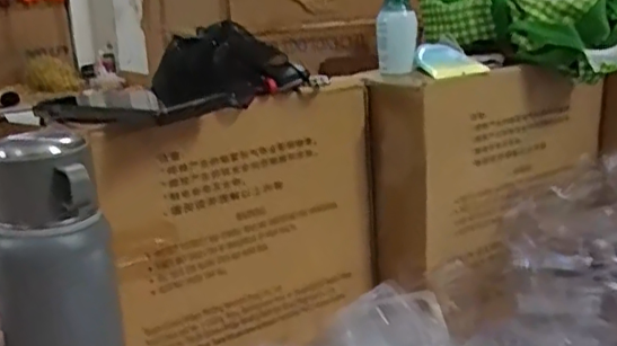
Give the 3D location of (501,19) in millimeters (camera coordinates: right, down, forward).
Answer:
(201, -160, 737)

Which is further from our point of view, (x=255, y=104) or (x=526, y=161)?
(x=526, y=161)

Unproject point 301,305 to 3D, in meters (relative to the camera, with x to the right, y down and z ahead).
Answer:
(-0.007, 0.132, 0.683)

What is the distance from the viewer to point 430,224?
26.26 inches

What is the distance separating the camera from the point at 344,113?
2.179 ft

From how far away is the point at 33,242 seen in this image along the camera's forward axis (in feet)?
1.490

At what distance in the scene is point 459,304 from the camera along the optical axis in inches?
27.51

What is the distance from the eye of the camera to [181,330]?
0.609 meters

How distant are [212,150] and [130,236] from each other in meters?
0.101

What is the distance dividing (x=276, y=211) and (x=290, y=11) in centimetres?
37.9

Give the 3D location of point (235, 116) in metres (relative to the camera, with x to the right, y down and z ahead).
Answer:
(-0.063, -0.049, 0.591)

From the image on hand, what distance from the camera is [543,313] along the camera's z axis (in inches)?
25.74

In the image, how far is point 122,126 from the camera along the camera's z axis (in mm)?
556

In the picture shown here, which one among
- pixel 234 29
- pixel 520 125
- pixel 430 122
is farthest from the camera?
pixel 520 125

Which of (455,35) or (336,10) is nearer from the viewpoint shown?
(455,35)

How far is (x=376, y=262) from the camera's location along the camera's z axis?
2.352 ft

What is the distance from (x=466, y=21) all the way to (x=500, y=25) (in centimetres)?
3.6

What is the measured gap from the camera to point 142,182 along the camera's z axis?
0.556 metres

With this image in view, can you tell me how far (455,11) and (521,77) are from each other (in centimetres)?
10.8

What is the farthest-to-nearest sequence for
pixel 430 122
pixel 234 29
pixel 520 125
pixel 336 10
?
pixel 336 10 → pixel 520 125 → pixel 430 122 → pixel 234 29

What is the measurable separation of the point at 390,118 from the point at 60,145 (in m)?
0.340

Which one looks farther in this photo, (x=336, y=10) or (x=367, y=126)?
(x=336, y=10)
